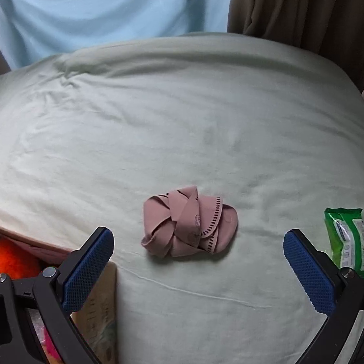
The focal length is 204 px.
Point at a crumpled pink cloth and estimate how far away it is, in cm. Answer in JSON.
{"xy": [189, 225], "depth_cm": 19.6}
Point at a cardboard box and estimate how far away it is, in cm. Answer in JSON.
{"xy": [97, 307], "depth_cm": 13.8}
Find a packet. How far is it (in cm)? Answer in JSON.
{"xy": [349, 236], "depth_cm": 18.9}
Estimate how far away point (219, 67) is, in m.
0.387
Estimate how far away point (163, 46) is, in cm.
38.8
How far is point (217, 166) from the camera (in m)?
0.278
